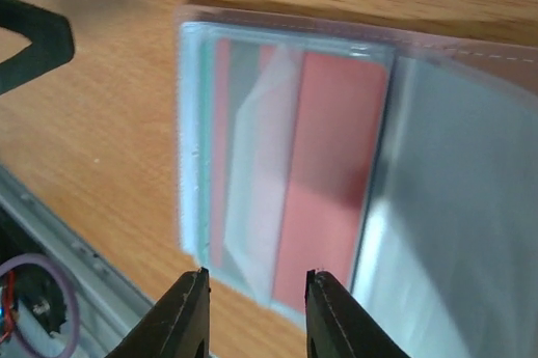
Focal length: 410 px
- Quick sanity check: is the flat blue-grey bi-fold card holder located at <382, 162> closer than 10 cm to the end effector tips? Yes or no?
- yes
- In the wrist view, how should the gripper be shifted to sit in line with the thin rectangular red card located at <329, 173>?
- right 2.0 cm, up 1.7 cm
- In gripper-forward terms, how far away is the thin rectangular red card located at <329, 173> from the tips?
- 2.7 cm
